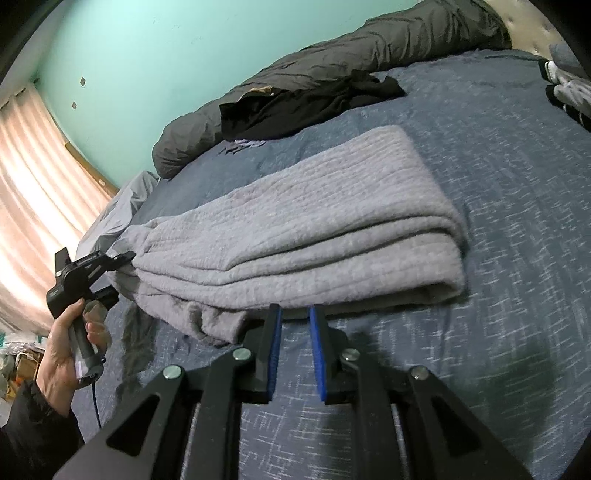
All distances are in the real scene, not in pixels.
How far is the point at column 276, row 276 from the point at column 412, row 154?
I'd say 16.5 centimeters.

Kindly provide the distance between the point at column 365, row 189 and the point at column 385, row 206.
approx 5.3 centimeters

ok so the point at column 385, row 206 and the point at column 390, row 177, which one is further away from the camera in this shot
Farther: the point at column 390, row 177

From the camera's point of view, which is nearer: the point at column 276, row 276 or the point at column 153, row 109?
I'd say the point at column 276, row 276.

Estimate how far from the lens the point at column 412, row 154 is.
The camera is 17.6 centimeters from the point at column 412, row 154.

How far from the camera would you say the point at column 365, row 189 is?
Around 18.0 centimeters.

